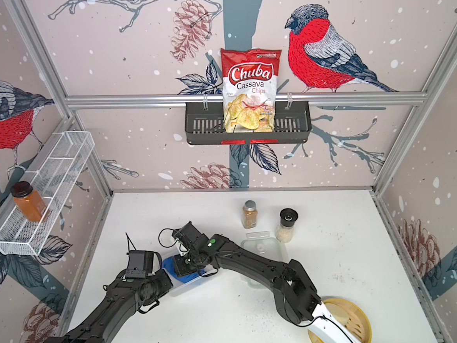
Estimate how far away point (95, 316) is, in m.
0.514
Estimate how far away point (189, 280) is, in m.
0.881
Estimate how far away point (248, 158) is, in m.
1.180
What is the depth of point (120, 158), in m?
1.160
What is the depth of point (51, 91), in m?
0.897
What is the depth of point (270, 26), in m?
0.825
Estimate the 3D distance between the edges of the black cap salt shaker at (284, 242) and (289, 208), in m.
0.137
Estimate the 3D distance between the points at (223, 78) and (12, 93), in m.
0.578
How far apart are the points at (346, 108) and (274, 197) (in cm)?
44.7
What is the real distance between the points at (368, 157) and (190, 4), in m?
0.879
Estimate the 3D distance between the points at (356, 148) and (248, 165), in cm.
44.6
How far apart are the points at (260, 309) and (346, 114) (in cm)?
75.2
